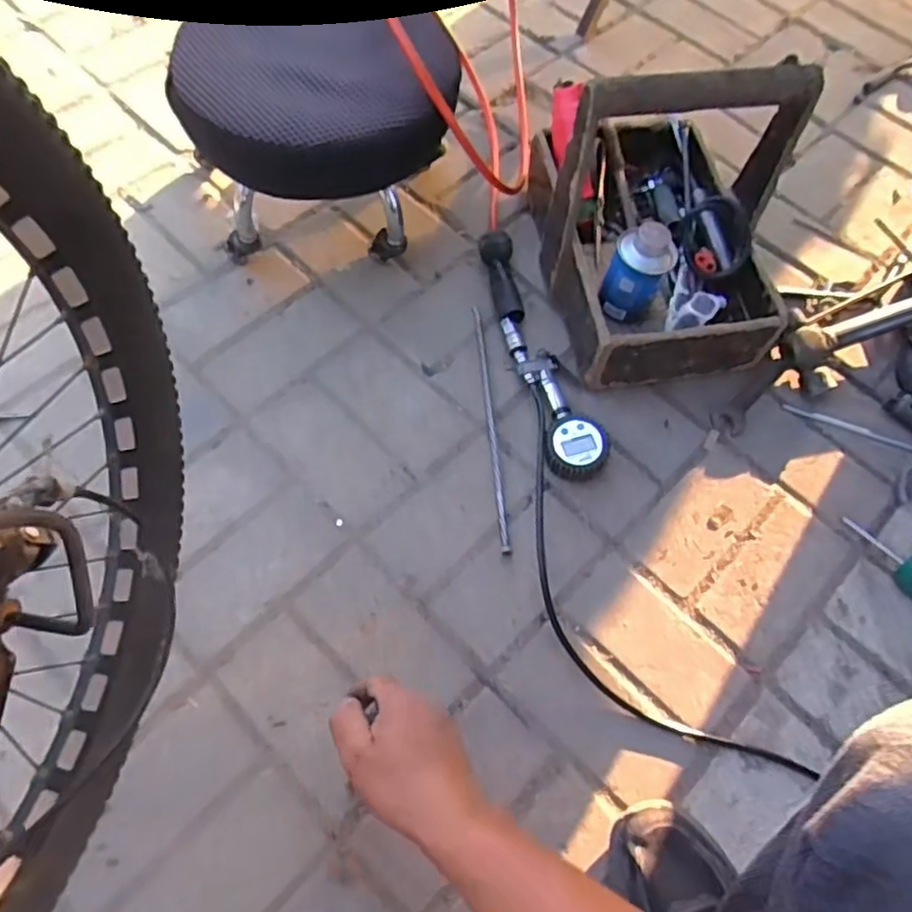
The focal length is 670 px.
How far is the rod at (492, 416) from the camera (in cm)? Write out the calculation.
Endpoints: (478, 310), (507, 556)
Actual span ≈ 29.5 cm
Apparent span = sqrt((507 - 478)^2 + (556 - 310)^2) = 248 px
Distance from the camera = focal length * actual span / apparent span = 670 * 29.5 / 248 = 79.7 cm
